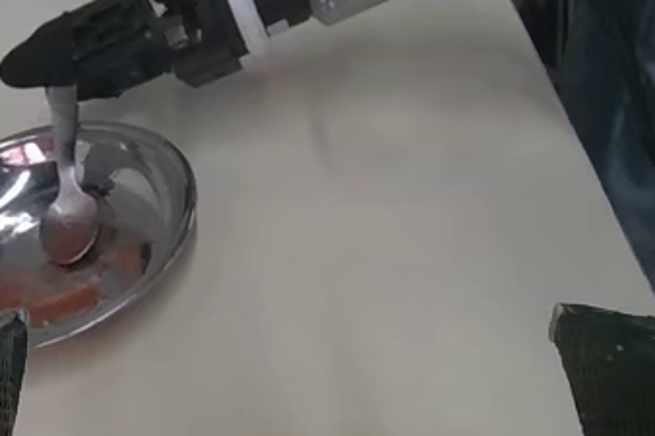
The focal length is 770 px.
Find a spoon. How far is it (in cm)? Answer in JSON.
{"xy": [64, 194], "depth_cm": 35.4}
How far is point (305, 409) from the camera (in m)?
0.263
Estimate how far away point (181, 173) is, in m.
0.329
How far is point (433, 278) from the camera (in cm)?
29.4
